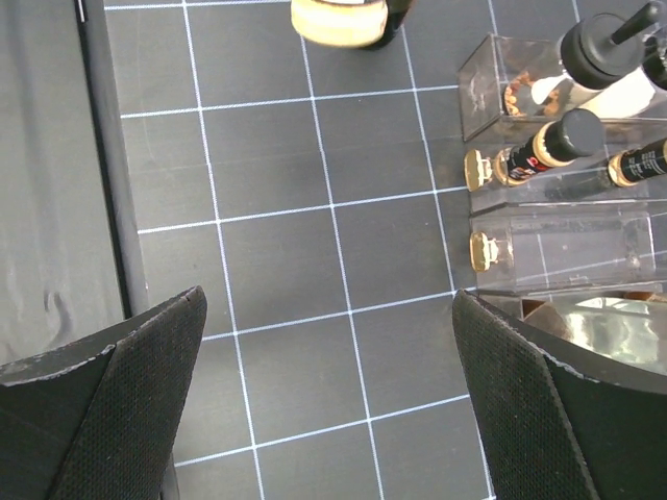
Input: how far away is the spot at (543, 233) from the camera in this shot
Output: approx. 436 mm
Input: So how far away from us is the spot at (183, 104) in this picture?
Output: approx. 381 mm
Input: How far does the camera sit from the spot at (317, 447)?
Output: approx. 376 mm
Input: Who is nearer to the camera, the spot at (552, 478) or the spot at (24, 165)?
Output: the spot at (552, 478)
